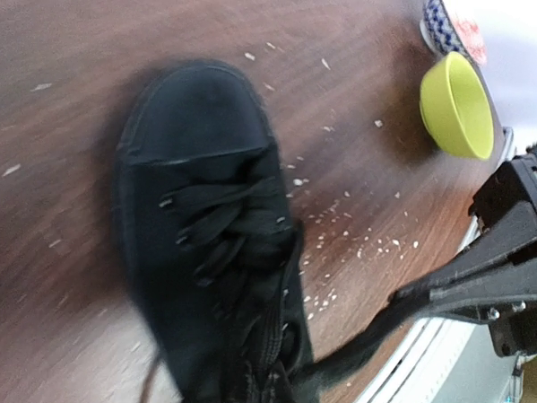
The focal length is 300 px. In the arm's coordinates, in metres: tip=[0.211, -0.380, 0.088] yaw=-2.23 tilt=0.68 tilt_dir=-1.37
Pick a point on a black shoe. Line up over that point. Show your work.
Black shoe: pixel (211, 237)
Going straight down, the gripper lands at: (233, 351)
Error right in the image ≈ -0.007 m
Error up in the image ≈ 0.046 m
Image right, in the arm's axes = (cos(yaw), sin(yaw)) = (cos(-2.23), sin(-2.23)) = (-0.612, -0.790)
Image up, in the arm's axes = (-sin(yaw), cos(yaw)) = (0.790, -0.612)
Move = error right × image right + error up × image up = -0.007 × (-0.612, -0.790) + 0.046 × (0.790, -0.612) = (0.041, -0.023) m
Target = tip + move = (0.211, -0.380) + (0.041, -0.023) = (0.252, -0.403) m
Distance to move = √(0.041² + (-0.023)²) = 0.047 m
Lined up before the move (within 0.02 m)? 0.047 ≥ 0.02, so no
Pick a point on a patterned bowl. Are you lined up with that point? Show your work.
Patterned bowl: pixel (450, 30)
Going straight down, the gripper lands at: (233, 351)
Error right in the image ≈ 0.242 m
Error up in the image ≈ 0.264 m
Image right, in the arm's axes = (cos(yaw), sin(yaw)) = (cos(-2.23), sin(-2.23)) = (-0.612, -0.790)
Image up, in the arm's axes = (-sin(yaw), cos(yaw)) = (0.790, -0.612)
Move = error right × image right + error up × image up = 0.242 × (-0.612, -0.790) + 0.264 × (0.790, -0.612) = (0.060, -0.353) m
Target = tip + move = (0.211, -0.380) + (0.060, -0.353) = (0.271, -0.733) m
Distance to move = √(0.060² + (-0.353)²) = 0.358 m
Lined up (within 0.02 m)? 0.358 ≥ 0.02, so no
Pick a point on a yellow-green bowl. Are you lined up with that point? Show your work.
Yellow-green bowl: pixel (454, 104)
Going straight down, the gripper lands at: (233, 351)
Error right in the image ≈ 0.199 m
Error up in the image ≈ 0.159 m
Image right, in the arm's axes = (cos(yaw), sin(yaw)) = (cos(-2.23), sin(-2.23)) = (-0.612, -0.790)
Image up, in the arm's axes = (-sin(yaw), cos(yaw)) = (0.790, -0.612)
Move = error right × image right + error up × image up = 0.199 × (-0.612, -0.790) + 0.159 × (0.790, -0.612) = (0.004, -0.255) m
Target = tip + move = (0.211, -0.380) + (0.004, -0.255) = (0.215, -0.635) m
Distance to move = √(0.004² + (-0.255)²) = 0.255 m
Lined up (within 0.02 m)? 0.255 ≥ 0.02, so no
